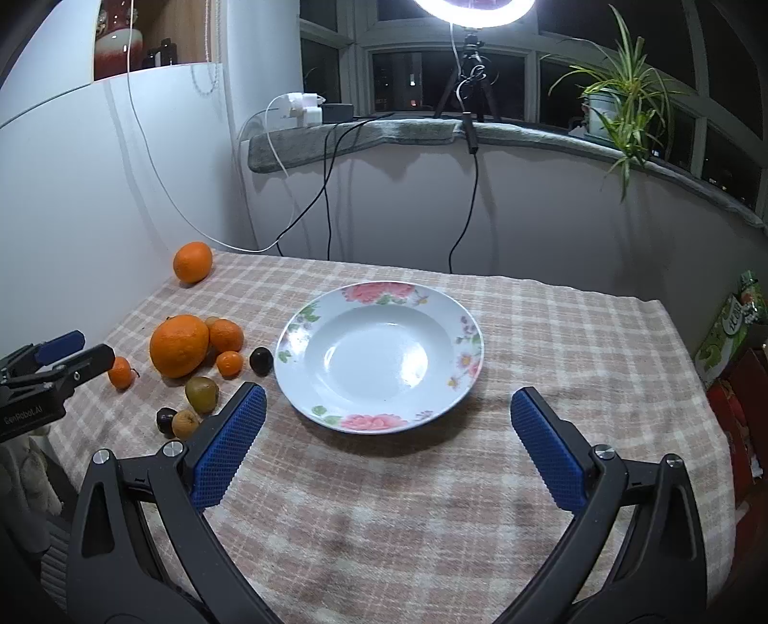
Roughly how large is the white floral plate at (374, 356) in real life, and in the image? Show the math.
True size ≈ 17.5 cm
Edge pixels: (275, 357), (483, 357)
Size in pixels = 483 - 275 = 208 px
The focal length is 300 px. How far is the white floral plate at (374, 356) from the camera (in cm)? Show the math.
Distance = focal length * true size / size in pixels = 300 * 17.5 / 208 = 25.2 cm
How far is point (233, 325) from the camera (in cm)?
28.9
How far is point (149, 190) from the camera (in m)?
0.36
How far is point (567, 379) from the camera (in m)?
0.24
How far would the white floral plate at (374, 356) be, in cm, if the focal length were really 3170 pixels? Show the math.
Distance = focal length * true size / size in pixels = 3170 * 17.5 / 208 = 266.7 cm
